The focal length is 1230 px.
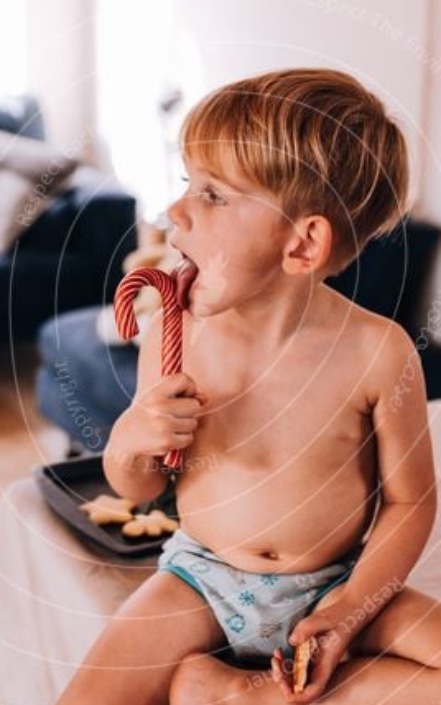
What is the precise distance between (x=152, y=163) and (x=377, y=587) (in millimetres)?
1377

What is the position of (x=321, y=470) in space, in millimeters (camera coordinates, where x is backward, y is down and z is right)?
(-836, 80, 69)

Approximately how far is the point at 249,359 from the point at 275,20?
0.63 metres

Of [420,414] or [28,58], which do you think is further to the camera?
[28,58]

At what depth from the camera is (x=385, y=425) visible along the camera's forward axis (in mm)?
824

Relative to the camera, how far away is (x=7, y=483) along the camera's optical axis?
220cm

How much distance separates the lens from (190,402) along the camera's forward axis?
2.52 ft

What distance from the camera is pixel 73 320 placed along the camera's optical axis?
214 centimetres

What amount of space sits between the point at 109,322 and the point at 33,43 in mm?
1441

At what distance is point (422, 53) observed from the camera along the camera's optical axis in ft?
4.74

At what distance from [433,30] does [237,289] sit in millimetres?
993

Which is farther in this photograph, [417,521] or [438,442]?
[438,442]

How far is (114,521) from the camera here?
3.61 ft

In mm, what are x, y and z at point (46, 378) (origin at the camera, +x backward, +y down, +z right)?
(-2259, 47, -319)

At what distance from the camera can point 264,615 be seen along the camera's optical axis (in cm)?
85

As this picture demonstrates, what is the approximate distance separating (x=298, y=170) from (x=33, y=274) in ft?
6.54

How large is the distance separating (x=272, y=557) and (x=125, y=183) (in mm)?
1927

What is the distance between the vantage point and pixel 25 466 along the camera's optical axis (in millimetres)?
2252

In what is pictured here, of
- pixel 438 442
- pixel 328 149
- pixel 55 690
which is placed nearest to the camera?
pixel 328 149

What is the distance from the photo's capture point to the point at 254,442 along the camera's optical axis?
2.74ft

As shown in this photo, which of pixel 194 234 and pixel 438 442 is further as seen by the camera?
pixel 438 442

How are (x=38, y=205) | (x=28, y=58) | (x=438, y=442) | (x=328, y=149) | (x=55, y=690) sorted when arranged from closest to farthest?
(x=328, y=149)
(x=55, y=690)
(x=438, y=442)
(x=38, y=205)
(x=28, y=58)

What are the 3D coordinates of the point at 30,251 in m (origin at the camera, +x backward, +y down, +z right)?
(-2.74, -0.23, -0.42)
